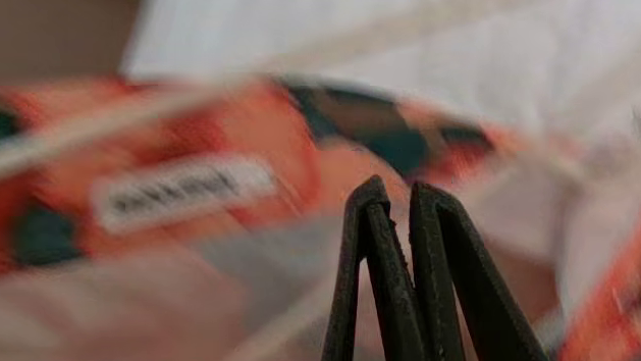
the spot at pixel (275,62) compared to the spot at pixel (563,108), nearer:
the spot at pixel (563,108)
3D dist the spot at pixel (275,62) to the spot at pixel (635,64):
13 inches
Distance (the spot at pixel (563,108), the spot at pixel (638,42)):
2 inches
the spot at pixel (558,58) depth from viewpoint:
16 inches
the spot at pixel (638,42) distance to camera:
14 inches
